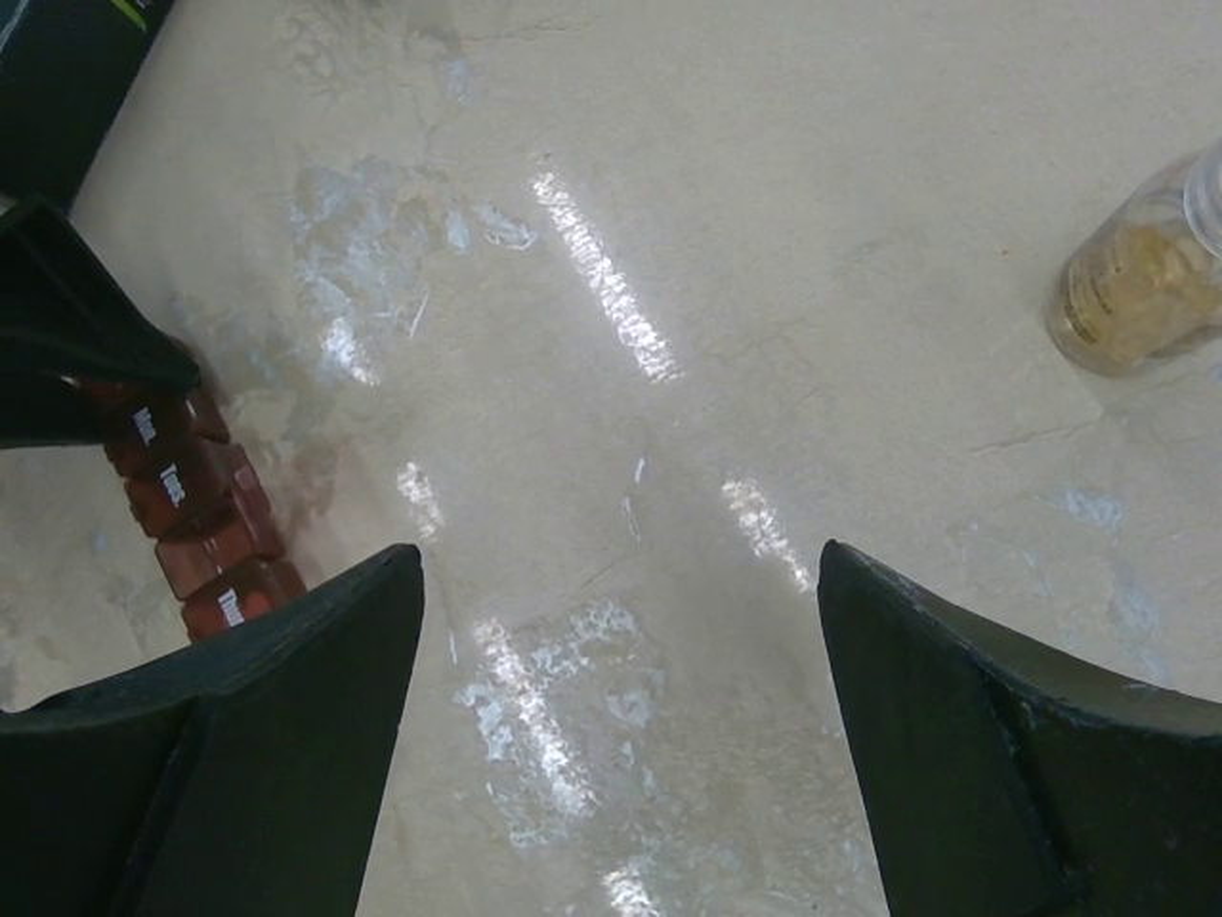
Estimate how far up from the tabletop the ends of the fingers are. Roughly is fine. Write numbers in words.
Five inches.
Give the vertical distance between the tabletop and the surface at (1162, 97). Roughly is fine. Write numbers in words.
Zero inches.
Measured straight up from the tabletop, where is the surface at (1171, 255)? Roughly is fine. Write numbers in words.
Three inches.
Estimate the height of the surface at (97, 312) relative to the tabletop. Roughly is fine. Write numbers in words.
Two inches.
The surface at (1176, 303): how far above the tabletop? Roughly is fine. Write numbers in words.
Two inches.
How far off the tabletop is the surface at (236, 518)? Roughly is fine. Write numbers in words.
One inch.
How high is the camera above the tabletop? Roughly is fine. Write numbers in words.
Eleven inches.
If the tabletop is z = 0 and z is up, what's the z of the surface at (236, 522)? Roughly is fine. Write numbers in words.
One inch.
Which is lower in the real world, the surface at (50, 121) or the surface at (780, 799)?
The surface at (780, 799).
